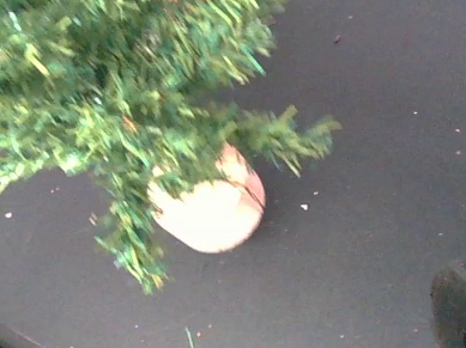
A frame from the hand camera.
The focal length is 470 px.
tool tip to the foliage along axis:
137 mm
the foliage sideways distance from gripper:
left 54 mm
